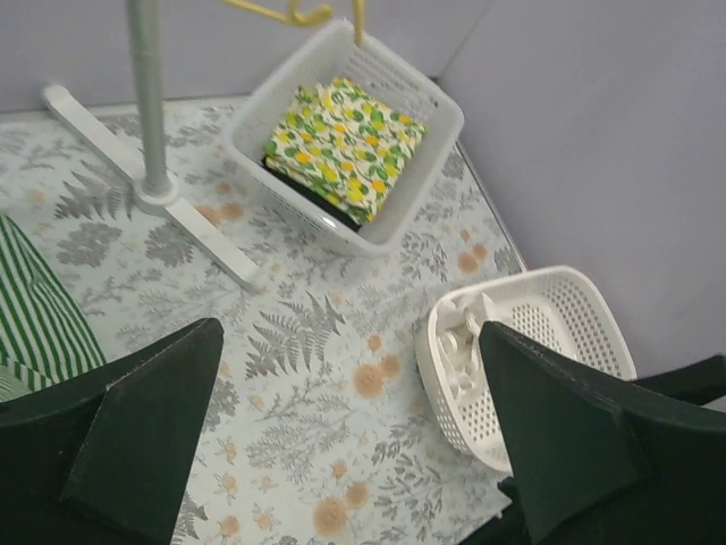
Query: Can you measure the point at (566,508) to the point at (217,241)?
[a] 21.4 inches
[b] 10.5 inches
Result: a
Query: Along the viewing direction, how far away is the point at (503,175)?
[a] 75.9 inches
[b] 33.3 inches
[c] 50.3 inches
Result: b
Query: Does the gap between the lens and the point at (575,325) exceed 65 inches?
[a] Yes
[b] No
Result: b
